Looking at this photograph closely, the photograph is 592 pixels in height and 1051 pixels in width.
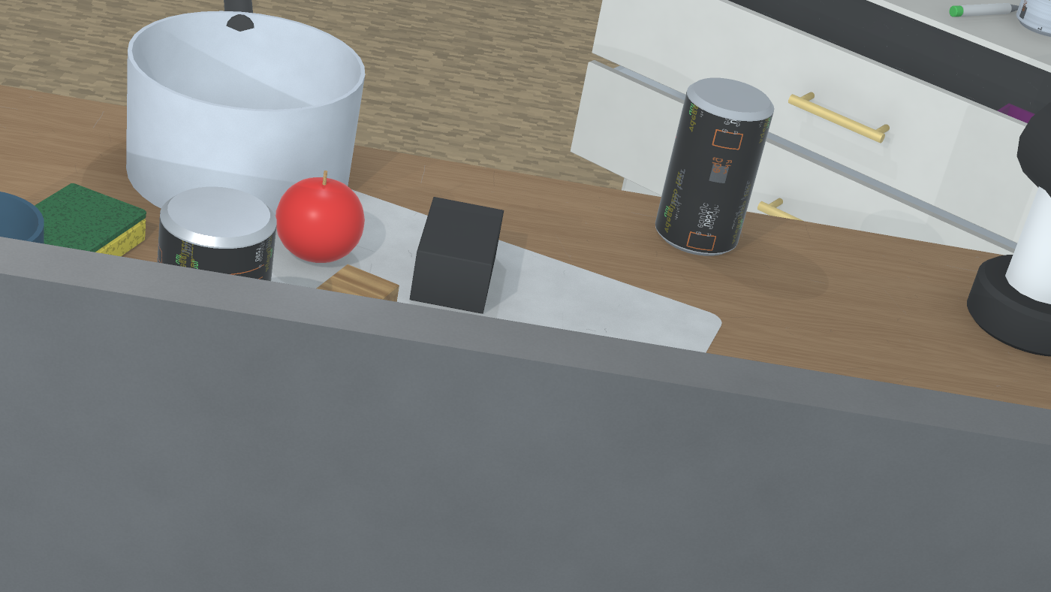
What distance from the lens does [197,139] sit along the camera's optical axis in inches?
43.68

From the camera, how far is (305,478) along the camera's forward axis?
1.664 feet

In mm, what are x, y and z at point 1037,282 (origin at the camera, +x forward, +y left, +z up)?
(1177, -375, 10)

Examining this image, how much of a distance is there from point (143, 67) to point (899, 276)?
0.60 metres

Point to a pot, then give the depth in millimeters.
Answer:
[244, 77], 1260 millimeters

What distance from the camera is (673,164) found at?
1.21 meters

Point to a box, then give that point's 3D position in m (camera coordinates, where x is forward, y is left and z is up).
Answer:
(456, 255), at (1.086, 0.046, 0.027)

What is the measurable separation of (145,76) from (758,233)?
0.49 m

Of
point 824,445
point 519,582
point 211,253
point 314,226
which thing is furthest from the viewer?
point 314,226

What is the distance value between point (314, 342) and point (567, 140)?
251.9cm

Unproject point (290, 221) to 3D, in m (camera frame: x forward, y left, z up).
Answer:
(1.094, 0.160, 0.051)

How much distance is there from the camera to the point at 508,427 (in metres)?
0.49

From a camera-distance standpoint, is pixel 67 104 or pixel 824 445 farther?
pixel 67 104

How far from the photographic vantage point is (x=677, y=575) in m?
0.52

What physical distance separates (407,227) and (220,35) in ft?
0.71

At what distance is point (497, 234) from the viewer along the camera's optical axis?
1120 millimetres

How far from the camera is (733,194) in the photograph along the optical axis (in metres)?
1.20

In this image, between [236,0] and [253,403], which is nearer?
[253,403]

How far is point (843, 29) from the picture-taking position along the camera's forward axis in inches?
80.41
